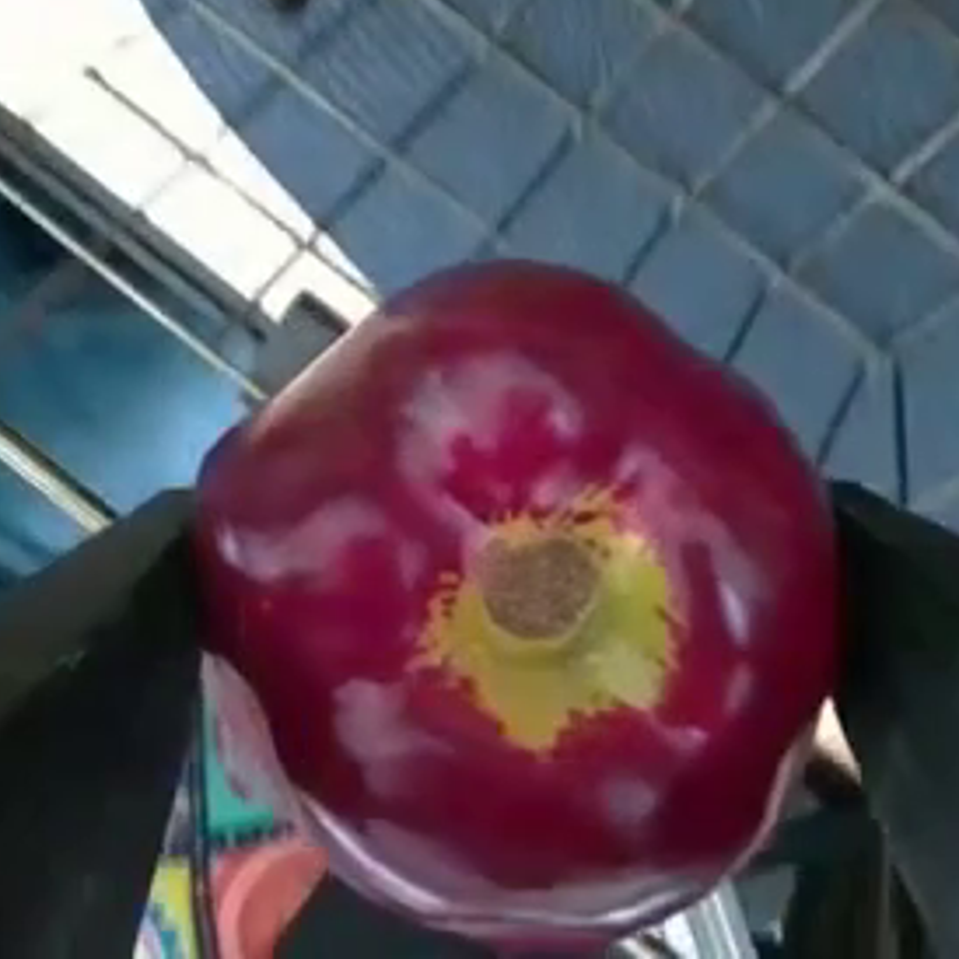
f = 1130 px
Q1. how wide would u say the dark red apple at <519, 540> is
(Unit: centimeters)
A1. 5.0 cm

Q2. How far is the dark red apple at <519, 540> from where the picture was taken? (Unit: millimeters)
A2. Around 85 mm.

